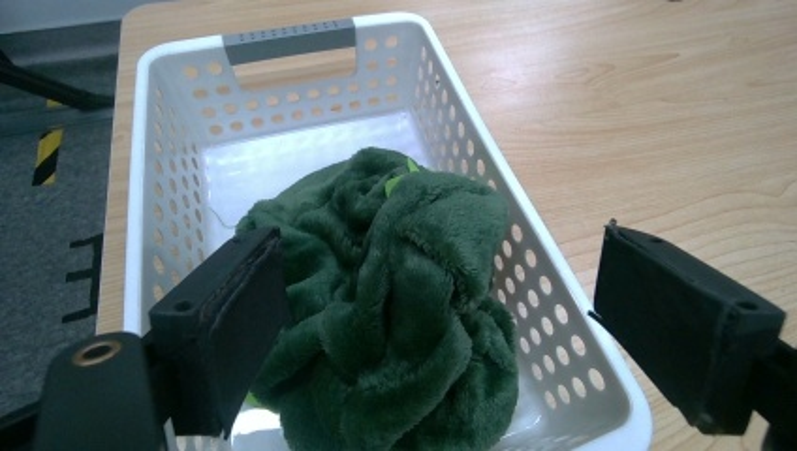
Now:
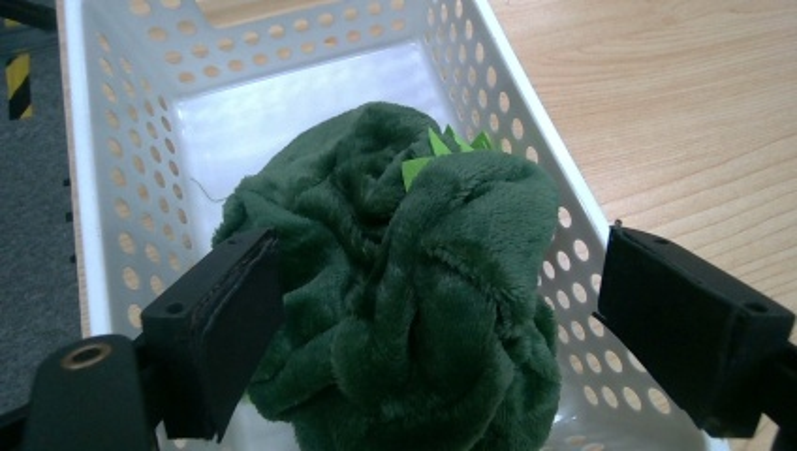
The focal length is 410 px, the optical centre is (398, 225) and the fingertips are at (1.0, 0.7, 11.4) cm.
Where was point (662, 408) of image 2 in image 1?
[599, 386]
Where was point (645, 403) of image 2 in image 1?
[588, 386]
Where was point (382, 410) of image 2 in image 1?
[358, 381]
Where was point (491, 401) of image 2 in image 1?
[449, 362]
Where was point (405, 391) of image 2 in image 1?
[379, 366]
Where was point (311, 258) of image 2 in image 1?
[307, 264]
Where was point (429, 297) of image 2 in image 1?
[400, 270]
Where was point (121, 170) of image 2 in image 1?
[159, 185]
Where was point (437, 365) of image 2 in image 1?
[405, 329]
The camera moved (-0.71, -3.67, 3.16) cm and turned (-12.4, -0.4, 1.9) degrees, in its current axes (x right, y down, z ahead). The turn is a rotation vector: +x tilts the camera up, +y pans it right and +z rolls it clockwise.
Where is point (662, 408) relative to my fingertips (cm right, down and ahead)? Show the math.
Match in image 1: (599, 386)
Lens distortion: small
With the camera's turn undone = (599, 386) rotated by (12.4, 0.4, -1.9) degrees = (595, 284)
Shift in y = 284 - 408 = -124 px
Pixels from centre = 284 - 225 = 59 px
Depth = (focal length · move down - pixels from centre · move ahead) / shift = (410 · (-3.67) - 59 · 3.16) / (-124) = (-1504.7 - 186.44) / (-124) = -1691.14 / (-124) = 13.6 cm
Right of the camera ≈ 8.9 cm
Down from the camera ≈ 6.2 cm
From the fingertips = (right, down, depth) - fingertips = (8.9, 6.2, 13.6) - (1.0, 0.7, 11.4) = (7.9, 5.5, 2.2) cm
Between the fingers? no
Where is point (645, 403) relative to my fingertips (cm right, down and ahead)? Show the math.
Match in image 1: (588, 386)
Lens distortion: small
With the camera's turn undone = (588, 386) rotated by (12.4, 0.4, -1.9) degrees = (584, 285)
Shift in y = 285 - 403 = -118 px
Pixels from centre = 285 - 225 = 60 px
Depth = (focal length · move down - pixels from centre · move ahead) / shift = (410 · (-3.67) - 60 · 3.16) / (-118) = (-1504.7 - 189.6) / (-118) = -1694.3 / (-118) = 14.4 cm
Right of the camera = (x - centre x) · depth / focal length = (645 - 398) · 14.4 / 410 = 8.7 cm
Down from the camera = (y - centre y) · depth / focal length = (403 - 225) · 14.4 / 410 = 6.3 cm
From the fingertips = (right, down, depth) - fingertips = (8.7, 6.3, 14.4) - (1.0, 0.7, 11.4) = (7.7, 5.6, 3.0) cm
Between the fingers? no
